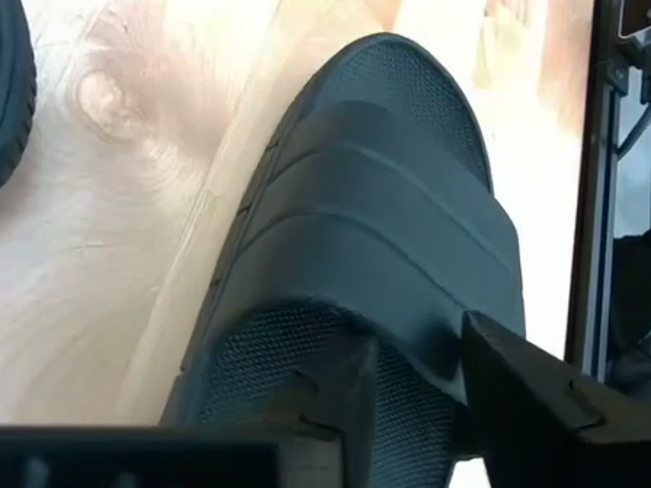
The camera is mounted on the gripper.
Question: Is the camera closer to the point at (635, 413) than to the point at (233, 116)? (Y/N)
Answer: Y

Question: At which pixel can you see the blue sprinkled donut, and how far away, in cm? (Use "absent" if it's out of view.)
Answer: absent

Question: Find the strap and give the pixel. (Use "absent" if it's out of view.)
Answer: (390, 233)

